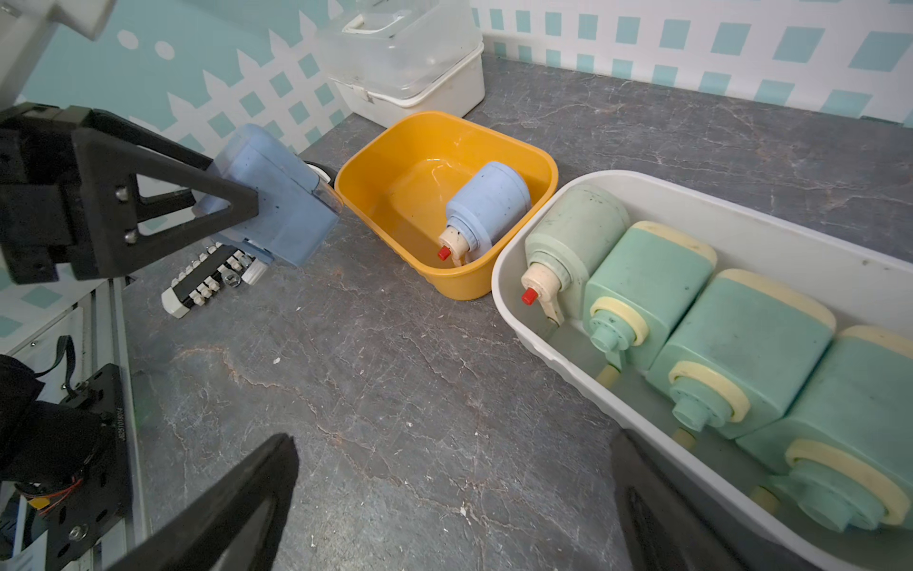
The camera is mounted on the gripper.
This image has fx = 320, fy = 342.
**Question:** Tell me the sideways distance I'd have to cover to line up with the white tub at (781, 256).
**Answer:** I'd say 22.9 centimeters to the right.

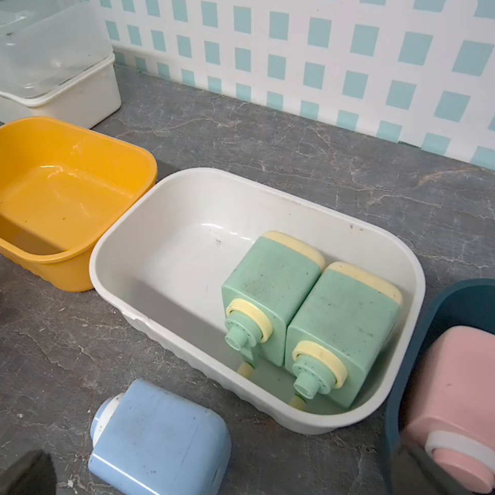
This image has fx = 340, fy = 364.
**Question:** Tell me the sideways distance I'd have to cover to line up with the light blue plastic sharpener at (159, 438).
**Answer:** I'd say 3.3 centimeters to the left.

